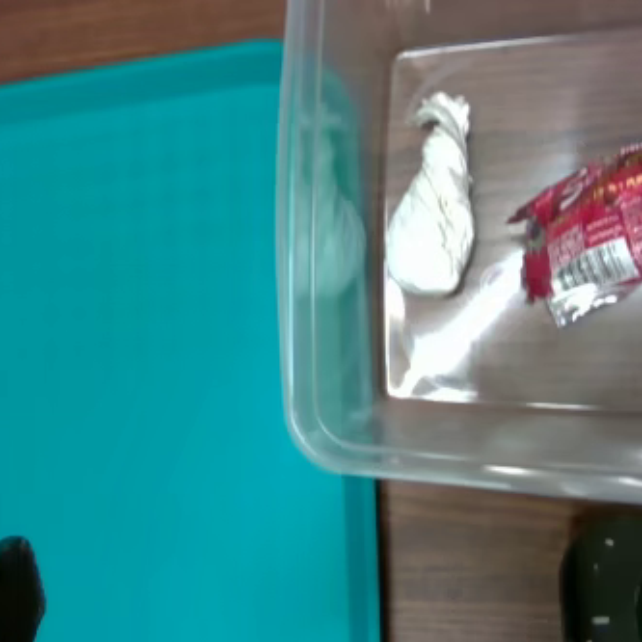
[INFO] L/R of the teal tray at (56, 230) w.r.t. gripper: Left.
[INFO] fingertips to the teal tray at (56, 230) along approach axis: 24.9cm.
